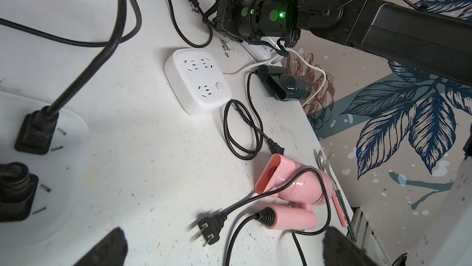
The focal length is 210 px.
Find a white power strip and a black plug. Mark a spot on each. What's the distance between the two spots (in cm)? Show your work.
White power strip: at (200, 87), depth ≈ 30.7 cm
Black plug: at (210, 225), depth ≈ 24.0 cm
Offset across the image ≈ 15.9 cm
Depth offset = 30.7 - 24.0 = 6.7 cm
Straight-line distance = √(offset across the image² + depth offset²) = √(15.9² + 6.7²) = 17.3 cm
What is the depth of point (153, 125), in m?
0.262
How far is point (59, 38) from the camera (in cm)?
22.2
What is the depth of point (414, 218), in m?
0.558
